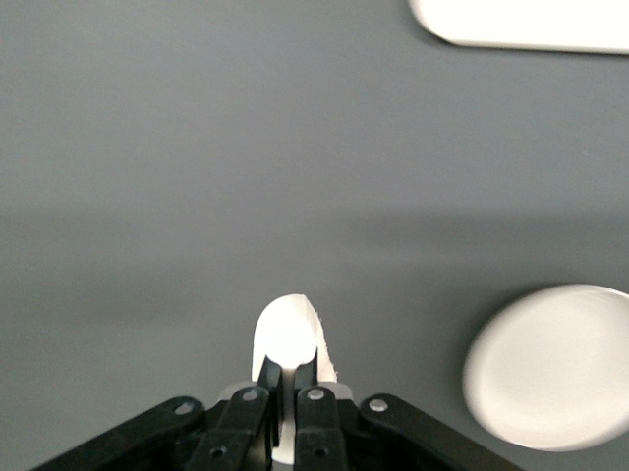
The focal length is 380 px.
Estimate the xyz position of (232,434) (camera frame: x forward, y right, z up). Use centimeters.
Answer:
(9.3, -2.1, -4.8)

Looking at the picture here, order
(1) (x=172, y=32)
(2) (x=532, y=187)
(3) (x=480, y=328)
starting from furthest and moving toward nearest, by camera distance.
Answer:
(3) (x=480, y=328), (2) (x=532, y=187), (1) (x=172, y=32)

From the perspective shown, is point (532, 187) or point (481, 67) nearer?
point (481, 67)

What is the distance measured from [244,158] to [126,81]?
11.6 centimetres

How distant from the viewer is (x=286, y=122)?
1.090 ft

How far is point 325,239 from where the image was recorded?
367 mm

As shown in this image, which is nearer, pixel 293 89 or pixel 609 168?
pixel 293 89

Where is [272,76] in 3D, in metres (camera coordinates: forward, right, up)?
(0.320, -0.038, 0.138)

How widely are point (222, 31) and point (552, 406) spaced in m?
0.506

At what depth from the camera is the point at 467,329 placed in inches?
15.75

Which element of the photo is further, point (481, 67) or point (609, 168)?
point (609, 168)

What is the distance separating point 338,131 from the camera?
336 millimetres

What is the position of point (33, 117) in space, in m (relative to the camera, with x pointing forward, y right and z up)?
(0.328, -0.246, 0.107)

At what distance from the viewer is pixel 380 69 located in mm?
320

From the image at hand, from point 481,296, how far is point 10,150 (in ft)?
1.526

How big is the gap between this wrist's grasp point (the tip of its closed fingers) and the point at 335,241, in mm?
214

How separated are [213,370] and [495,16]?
42.6cm

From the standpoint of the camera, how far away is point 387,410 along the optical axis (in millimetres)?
108

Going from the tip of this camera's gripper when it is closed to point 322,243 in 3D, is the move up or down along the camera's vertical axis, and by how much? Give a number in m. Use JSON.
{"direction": "up", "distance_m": 0.058}

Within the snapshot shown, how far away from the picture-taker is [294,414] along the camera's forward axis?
135 mm

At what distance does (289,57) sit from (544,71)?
0.218 meters

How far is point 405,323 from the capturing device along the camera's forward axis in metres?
0.397

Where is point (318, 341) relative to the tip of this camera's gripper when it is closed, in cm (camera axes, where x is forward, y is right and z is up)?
(0.0, 1.1, 1.8)

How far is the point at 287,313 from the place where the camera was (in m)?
0.167

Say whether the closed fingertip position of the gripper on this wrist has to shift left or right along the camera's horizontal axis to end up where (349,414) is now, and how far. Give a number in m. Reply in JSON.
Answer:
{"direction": "right", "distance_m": 0.020}

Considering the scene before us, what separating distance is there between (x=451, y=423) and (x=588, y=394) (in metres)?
0.151

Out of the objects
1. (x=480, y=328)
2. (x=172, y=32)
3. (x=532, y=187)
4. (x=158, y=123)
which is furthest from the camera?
(x=480, y=328)
